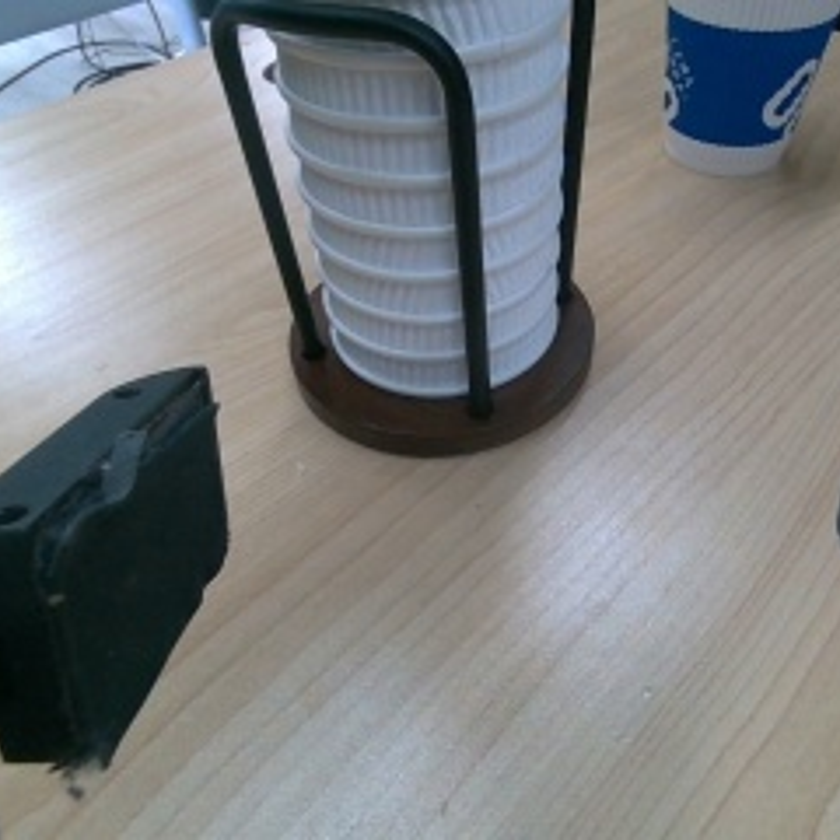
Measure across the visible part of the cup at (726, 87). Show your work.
Actual size ≈ 6.1 cm
Endpoints: (666, 87), (810, 87)
Apparent size = 810 - 666 = 144 px
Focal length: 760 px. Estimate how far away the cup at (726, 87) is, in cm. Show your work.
Depth = focal length * actual size / apparent size = 760 * 6.1 / 144 = 32.2 cm
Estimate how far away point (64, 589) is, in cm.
6.6
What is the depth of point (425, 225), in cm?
20.0
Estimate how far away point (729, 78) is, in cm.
32.2
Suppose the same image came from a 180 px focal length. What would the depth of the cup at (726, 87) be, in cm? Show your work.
Depth = focal length * actual size / apparent size = 180 * 6.1 / 144 = 7.6 cm
